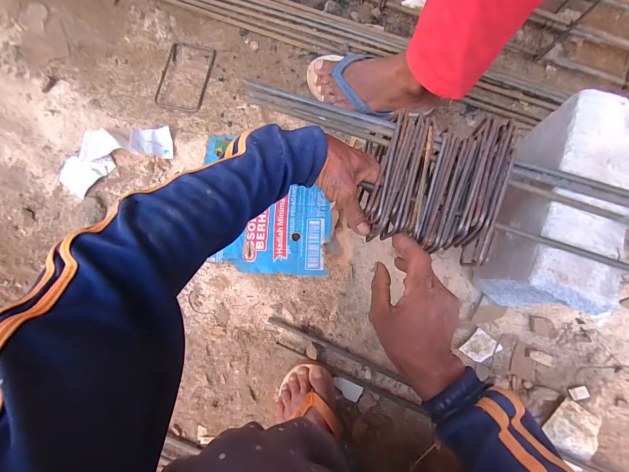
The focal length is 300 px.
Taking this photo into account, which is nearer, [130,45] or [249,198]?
[249,198]

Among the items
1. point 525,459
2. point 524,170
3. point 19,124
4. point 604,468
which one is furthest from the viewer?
point 19,124

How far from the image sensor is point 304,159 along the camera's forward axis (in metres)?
0.30

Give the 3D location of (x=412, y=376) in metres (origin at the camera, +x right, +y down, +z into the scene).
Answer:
(0.094, 0.135, 0.292)

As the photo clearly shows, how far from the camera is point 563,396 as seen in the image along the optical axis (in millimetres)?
495

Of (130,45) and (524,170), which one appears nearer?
(524,170)

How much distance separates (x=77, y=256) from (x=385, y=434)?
52.3 cm

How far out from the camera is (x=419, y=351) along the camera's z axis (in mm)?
285

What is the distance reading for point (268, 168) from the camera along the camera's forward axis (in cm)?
28.7

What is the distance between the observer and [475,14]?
1.072 feet

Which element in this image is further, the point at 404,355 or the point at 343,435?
the point at 343,435

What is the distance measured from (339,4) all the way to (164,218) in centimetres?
61.7

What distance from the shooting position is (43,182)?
2.025 feet

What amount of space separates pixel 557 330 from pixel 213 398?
0.60 meters

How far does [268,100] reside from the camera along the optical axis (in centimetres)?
39.7

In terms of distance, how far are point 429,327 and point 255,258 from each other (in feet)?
1.08

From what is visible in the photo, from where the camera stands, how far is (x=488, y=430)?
255mm

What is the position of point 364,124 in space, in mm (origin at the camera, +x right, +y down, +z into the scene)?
(63, -140, 383)

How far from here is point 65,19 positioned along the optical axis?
0.69 m

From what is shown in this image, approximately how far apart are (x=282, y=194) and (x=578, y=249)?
0.34 meters

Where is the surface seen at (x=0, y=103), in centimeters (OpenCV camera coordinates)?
(-68.1, -28.7, 66.2)

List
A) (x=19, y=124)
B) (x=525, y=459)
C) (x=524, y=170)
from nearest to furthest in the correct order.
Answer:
(x=525, y=459) < (x=524, y=170) < (x=19, y=124)

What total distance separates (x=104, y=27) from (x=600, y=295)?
996 millimetres
